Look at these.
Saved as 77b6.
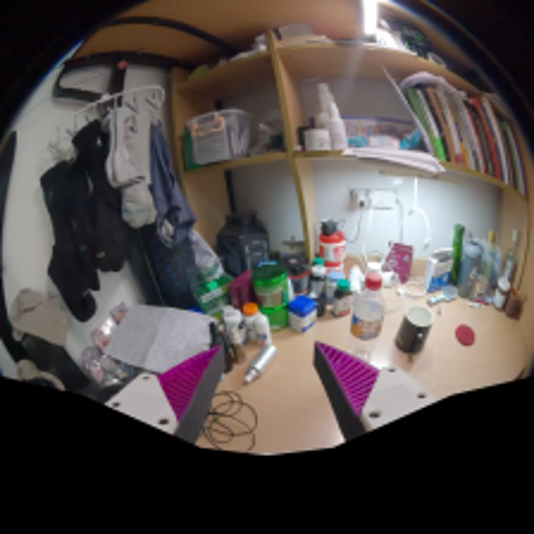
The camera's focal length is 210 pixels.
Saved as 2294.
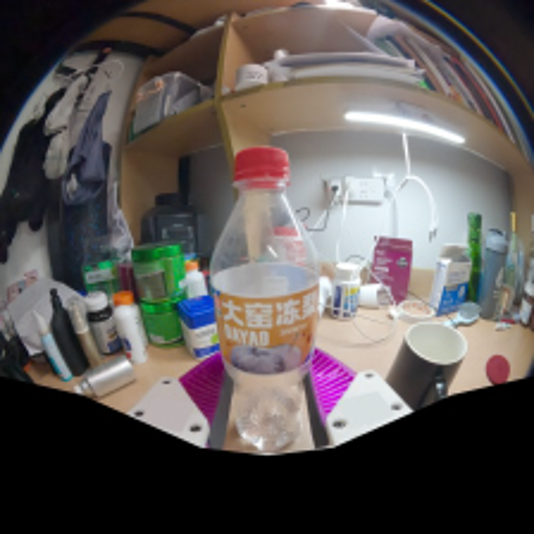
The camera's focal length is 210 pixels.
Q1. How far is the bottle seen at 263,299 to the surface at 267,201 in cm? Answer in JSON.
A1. {"value_cm": 4.2}

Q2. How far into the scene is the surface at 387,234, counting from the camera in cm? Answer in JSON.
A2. {"value_cm": 59.9}

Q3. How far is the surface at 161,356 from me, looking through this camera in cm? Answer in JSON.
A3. {"value_cm": 29.6}

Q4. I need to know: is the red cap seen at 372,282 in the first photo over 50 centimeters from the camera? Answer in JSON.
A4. {"value": false}

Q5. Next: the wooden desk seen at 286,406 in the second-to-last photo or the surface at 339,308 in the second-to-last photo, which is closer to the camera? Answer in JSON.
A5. {"value": "wooden desk seen at 286,406 in the second-to-last photo"}

